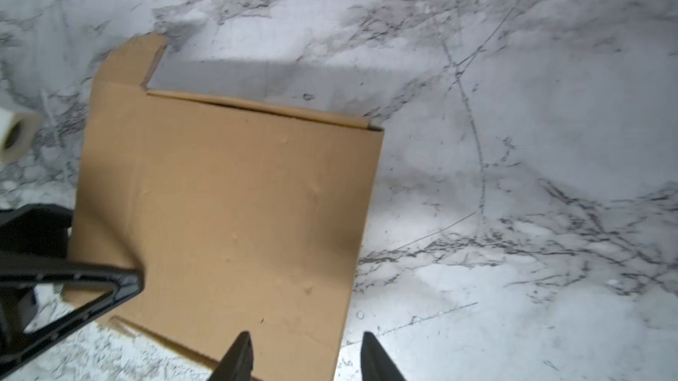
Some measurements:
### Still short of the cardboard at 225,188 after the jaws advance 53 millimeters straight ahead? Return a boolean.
true

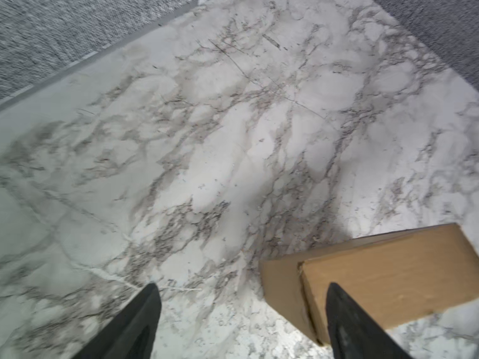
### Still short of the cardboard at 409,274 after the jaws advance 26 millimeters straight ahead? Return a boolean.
true

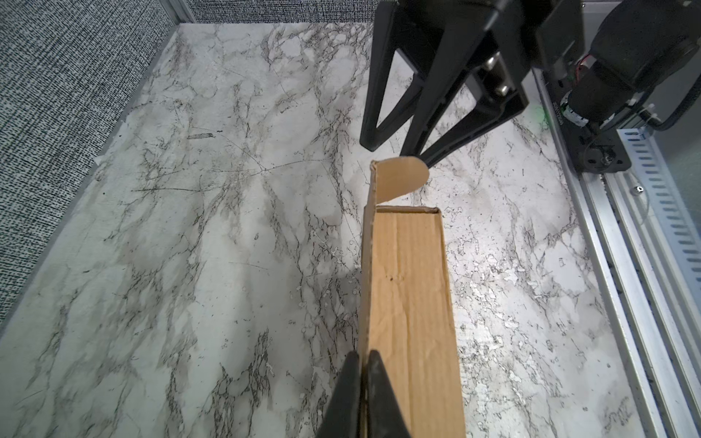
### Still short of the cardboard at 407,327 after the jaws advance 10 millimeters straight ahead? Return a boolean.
true

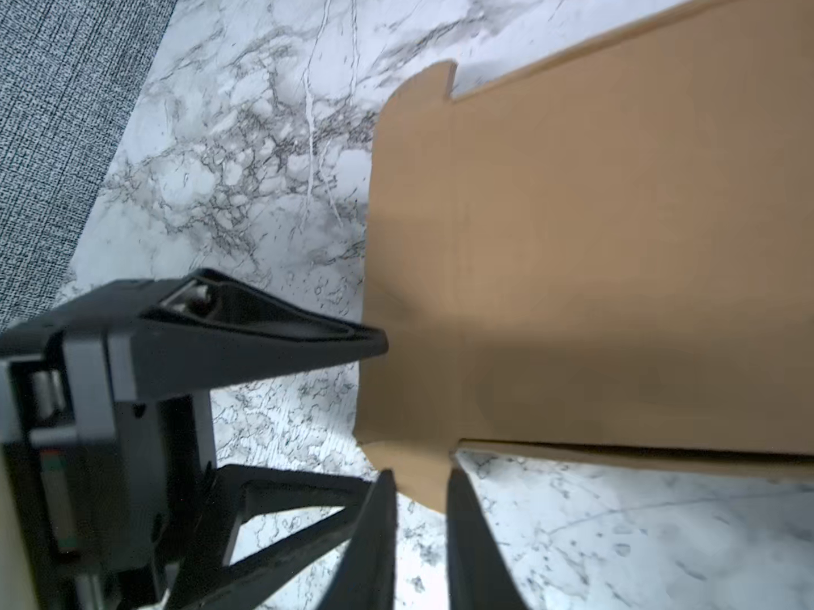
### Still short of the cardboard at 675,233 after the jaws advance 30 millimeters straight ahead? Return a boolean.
true

